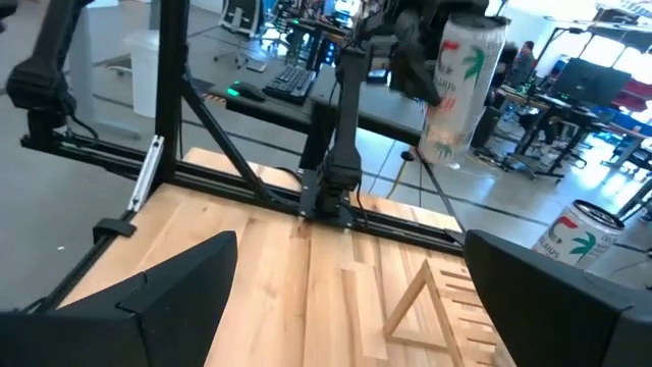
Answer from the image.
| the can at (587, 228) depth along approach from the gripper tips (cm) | 23 |
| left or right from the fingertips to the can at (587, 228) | right |
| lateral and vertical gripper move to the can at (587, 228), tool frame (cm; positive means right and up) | [28, -12] |
